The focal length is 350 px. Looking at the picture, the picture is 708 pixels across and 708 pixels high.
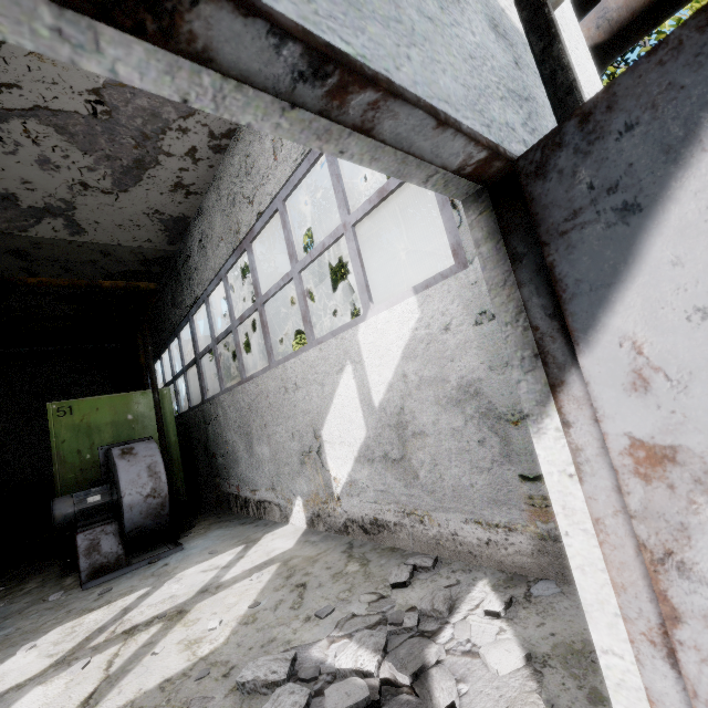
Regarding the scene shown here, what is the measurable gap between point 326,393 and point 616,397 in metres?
4.21

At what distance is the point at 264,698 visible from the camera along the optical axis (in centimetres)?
225

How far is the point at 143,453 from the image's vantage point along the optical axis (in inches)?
238

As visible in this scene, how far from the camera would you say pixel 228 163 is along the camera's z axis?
6.70 metres

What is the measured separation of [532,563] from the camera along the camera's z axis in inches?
113

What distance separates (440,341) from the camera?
3.37 metres

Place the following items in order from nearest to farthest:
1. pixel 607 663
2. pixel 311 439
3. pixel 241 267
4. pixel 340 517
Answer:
pixel 607 663
pixel 340 517
pixel 311 439
pixel 241 267

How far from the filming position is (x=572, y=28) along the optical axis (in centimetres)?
225

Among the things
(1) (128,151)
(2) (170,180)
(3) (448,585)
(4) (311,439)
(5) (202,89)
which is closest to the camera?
(5) (202,89)

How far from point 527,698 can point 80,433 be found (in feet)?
25.1

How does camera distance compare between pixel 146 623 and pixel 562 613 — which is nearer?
pixel 562 613

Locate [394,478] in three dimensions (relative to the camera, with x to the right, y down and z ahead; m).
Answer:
(0.46, 1.41, 4.00)

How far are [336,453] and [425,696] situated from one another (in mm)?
3002

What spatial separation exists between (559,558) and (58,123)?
8446 mm

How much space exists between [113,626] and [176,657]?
55.6 inches

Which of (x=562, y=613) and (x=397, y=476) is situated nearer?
(x=562, y=613)

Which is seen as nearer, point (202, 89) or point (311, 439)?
point (202, 89)

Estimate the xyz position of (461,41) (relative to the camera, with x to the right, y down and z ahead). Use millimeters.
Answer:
(279, -808, 915)

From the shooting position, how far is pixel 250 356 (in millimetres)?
26094

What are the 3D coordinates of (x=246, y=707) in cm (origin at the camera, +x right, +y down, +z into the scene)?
(-67, 221, 221)

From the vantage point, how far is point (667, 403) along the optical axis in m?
0.71

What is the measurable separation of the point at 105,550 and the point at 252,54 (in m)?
7.19

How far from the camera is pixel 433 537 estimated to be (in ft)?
11.9
